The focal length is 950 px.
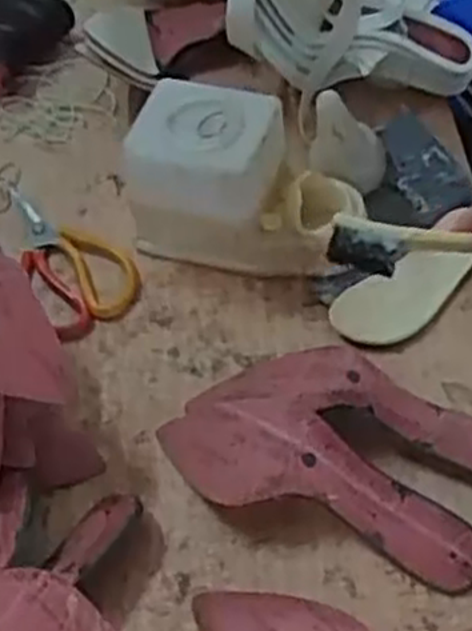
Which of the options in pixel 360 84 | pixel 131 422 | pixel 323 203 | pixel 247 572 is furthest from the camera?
pixel 360 84

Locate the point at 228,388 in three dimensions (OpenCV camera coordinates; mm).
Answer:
(-6, 58, 761)

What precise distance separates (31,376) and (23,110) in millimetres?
414

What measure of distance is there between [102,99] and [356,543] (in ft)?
1.777

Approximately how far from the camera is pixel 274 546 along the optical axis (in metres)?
0.699

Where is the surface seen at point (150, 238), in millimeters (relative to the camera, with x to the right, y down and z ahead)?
(-78, -70, 865)

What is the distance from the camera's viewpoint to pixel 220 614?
0.655 meters

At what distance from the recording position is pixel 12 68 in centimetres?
100.9

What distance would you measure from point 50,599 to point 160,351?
0.978 ft

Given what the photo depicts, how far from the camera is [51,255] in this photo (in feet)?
2.874

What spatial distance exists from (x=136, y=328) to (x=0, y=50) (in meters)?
0.372

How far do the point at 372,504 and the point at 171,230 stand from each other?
1.014ft

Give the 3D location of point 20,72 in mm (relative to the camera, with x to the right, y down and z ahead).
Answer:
(-230, -259, 1022)

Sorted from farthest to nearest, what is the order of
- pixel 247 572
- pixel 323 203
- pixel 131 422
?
pixel 323 203
pixel 131 422
pixel 247 572

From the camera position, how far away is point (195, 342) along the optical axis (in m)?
0.809

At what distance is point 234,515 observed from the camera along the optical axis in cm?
70.1

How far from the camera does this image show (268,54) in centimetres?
92.7

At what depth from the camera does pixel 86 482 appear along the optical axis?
749mm

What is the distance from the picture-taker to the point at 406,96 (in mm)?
960

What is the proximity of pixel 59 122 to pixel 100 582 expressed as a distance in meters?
0.501

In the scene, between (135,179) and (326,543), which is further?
(135,179)

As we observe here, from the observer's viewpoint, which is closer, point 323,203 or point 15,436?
point 15,436

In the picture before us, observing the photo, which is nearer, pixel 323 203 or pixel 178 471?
pixel 178 471
